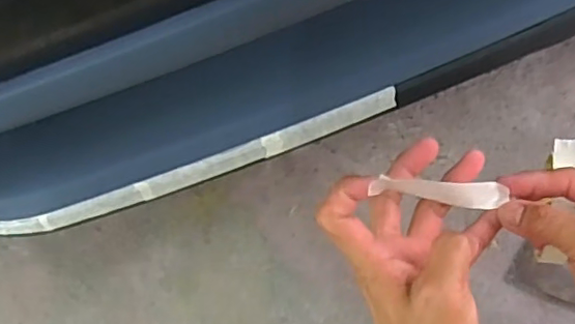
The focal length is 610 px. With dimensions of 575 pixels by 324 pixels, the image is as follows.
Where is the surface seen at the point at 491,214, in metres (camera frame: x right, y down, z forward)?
(0.133, 0.034, 0.384)

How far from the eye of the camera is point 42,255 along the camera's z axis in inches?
27.51

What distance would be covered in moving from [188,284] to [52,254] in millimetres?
156

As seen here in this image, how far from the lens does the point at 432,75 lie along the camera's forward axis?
43.3 centimetres

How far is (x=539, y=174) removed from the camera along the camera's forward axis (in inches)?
14.95

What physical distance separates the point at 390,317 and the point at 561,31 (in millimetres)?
241

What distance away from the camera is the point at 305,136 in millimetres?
439

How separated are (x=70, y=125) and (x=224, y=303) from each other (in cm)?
27.7

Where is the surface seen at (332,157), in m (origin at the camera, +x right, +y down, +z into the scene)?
(0.048, -0.003, 0.639)

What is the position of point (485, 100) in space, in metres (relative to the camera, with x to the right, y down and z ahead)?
(0.199, -0.060, 0.608)

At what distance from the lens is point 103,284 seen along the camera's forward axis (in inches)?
26.72

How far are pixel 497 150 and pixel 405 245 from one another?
0.883 feet

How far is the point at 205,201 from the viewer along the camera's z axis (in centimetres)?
66.2

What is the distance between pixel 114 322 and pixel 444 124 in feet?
1.336

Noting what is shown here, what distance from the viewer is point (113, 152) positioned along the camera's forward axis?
45.3cm

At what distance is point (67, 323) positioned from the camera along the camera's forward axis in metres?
0.683

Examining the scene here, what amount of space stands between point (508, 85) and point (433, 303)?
13.82 inches

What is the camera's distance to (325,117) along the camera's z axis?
1.425ft
